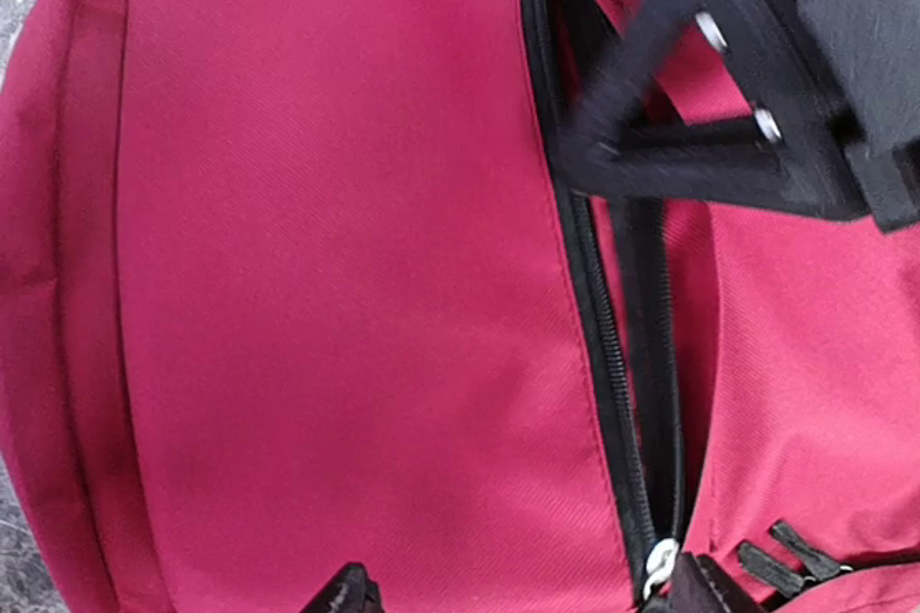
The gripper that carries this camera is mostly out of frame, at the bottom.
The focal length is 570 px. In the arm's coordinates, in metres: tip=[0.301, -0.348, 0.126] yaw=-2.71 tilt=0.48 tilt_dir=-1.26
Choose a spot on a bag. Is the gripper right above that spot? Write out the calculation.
Bag: pixel (322, 327)
Spot straight below the gripper: (517, 510)
Offset right in the image ≈ -0.053 m
Offset up in the image ≈ 0.048 m
Image right, in the arm's axes = (cos(yaw), sin(yaw)) = (cos(-2.71), sin(-2.71)) = (-0.908, -0.418)
Image up, in the arm's axes = (-sin(yaw), cos(yaw)) = (0.418, -0.908)
Move = offset right * image right + offset up * image up = -0.053 * (-0.908, -0.418) + 0.048 * (0.418, -0.908) = (0.068, -0.021) m
Target = tip + move = (0.301, -0.348) + (0.068, -0.021) = (0.369, -0.369) m
Distance to move = sqrt(0.068^2 + (-0.021)^2) = 0.071 m
Lined up (within 0.02 m)? 0.071 >= 0.02, so no
